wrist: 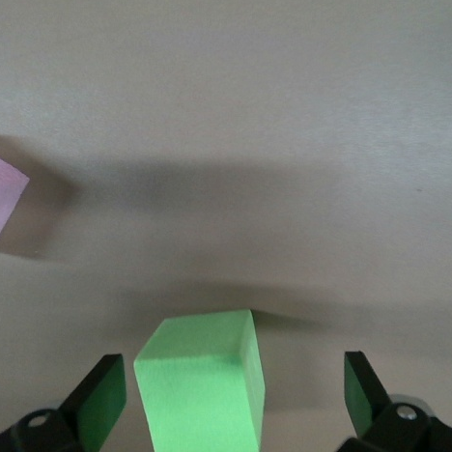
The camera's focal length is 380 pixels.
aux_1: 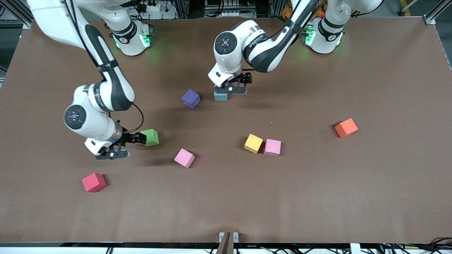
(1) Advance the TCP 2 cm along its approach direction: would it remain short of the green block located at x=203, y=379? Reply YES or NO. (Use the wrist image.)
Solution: NO
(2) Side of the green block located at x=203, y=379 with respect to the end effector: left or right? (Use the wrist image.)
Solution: left
